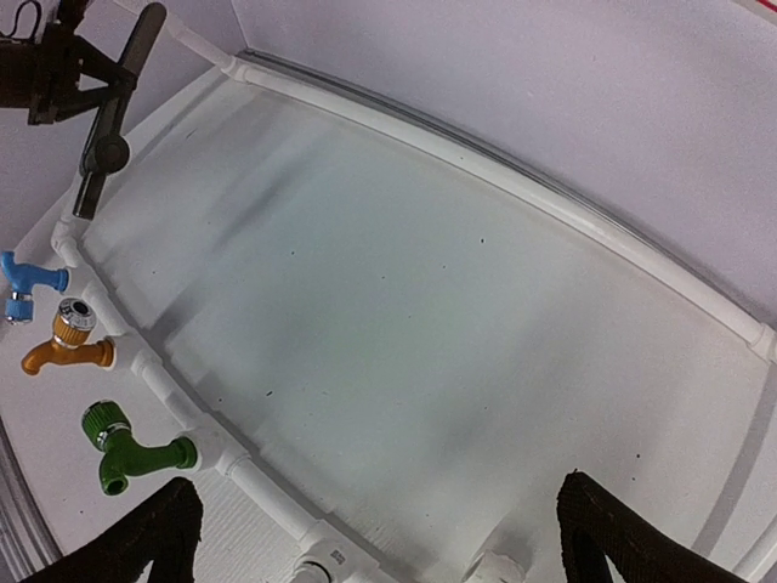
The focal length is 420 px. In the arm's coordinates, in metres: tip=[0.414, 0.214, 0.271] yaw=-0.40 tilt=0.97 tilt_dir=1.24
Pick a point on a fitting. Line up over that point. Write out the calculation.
Fitting: at (106, 425)
Where the gripper would land: (415, 502)
Error right in the image: about -0.231 m
Error up in the image: about 0.039 m
Image right, in the arm's axes = (cos(yaw), sin(yaw)) = (cos(-0.40), sin(-0.40)) = (0.921, -0.389)
Image up, in the arm's axes = (-sin(yaw), cos(yaw)) = (0.389, 0.921)
Move = error right * image right + error up * image up = -0.231 * (0.921, -0.389) + 0.039 * (0.389, 0.921) = (-0.198, 0.126) m
New position = tip + move = (0.414, 0.214) + (-0.198, 0.126) = (0.216, 0.340) m
Length of the move = sqrt((-0.198)^2 + 0.126^2) = 0.235 m
Lined up before the move (within 0.02 m)? 0.235 >= 0.02, so no
